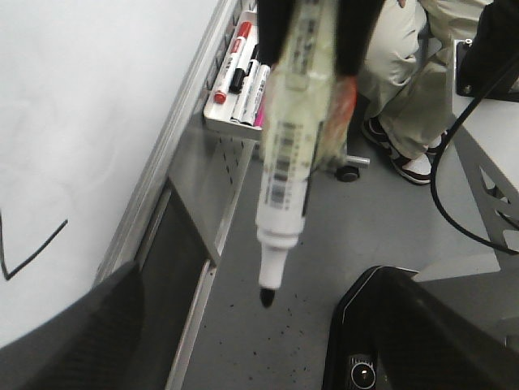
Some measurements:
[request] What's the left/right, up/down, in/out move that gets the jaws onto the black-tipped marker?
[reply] right: 0.1 in; down: 0.3 in; forward: 0.3 in
